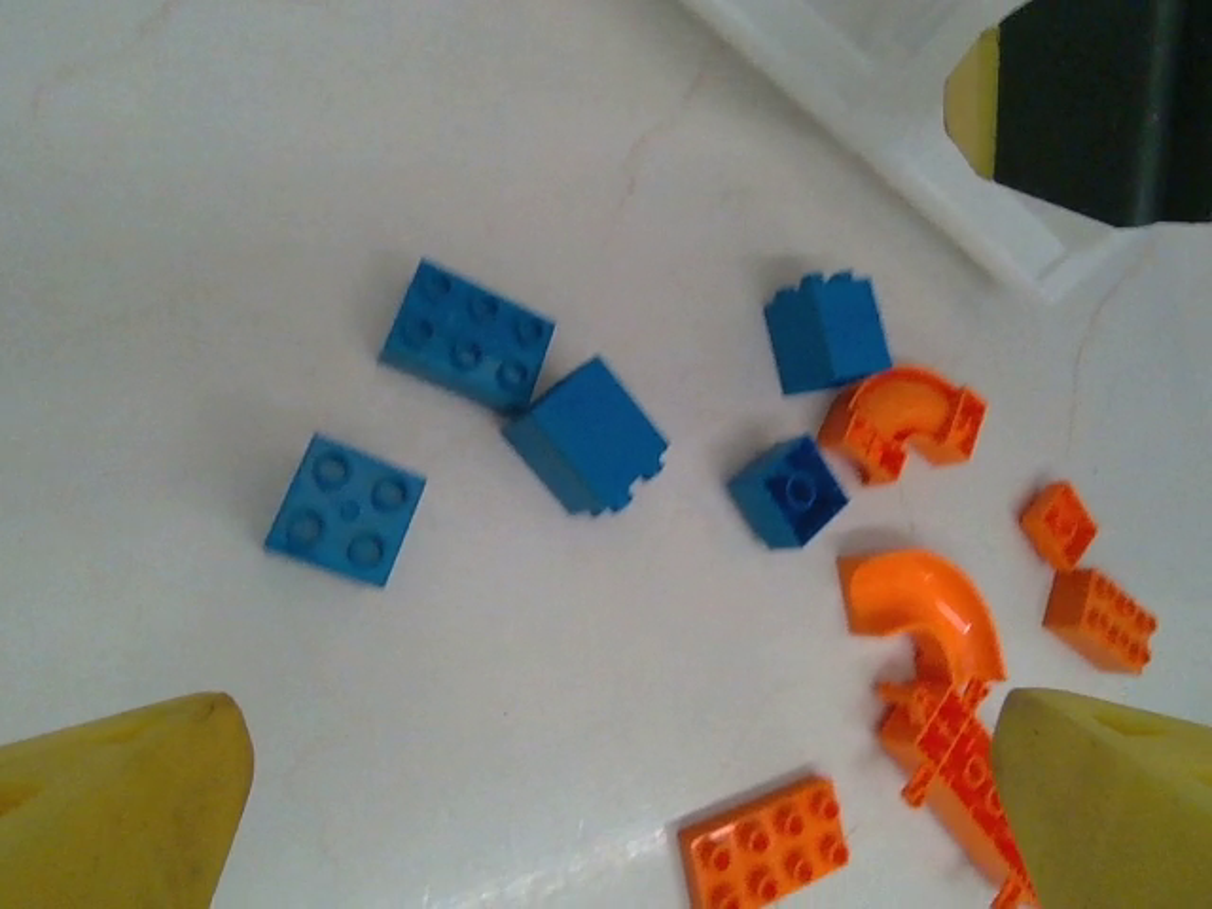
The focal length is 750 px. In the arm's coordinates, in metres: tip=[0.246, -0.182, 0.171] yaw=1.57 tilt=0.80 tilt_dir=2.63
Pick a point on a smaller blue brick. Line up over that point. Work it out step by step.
Smaller blue brick: pixel (347, 510)
Going straight down, the gripper lands at: (397, 669)
Error right in the picture ~ -0.022 m
Error up in the picture ~ 0.042 m
Picture right, in the arm's axes = (cos(yaw), sin(yaw)) = (cos(1.57), sin(1.57)) = (0.001, 1.000)
Picture up, in the arm's axes = (-sin(yaw), cos(yaw)) = (-1.000, 0.001)
Move = error right * picture right + error up * picture up = -0.022 * (0.001, 1.000) + 0.042 * (-1.000, 0.001) = (-0.042, -0.022) m
Target = tip + move = (0.246, -0.182) + (-0.042, -0.022) = (0.204, -0.204) m
Distance to move = sqrt((-0.042)**2 + (-0.022)**2) = 0.047 m
Lined up before the move (within 0.02 m)? 0.047 >= 0.02, so no
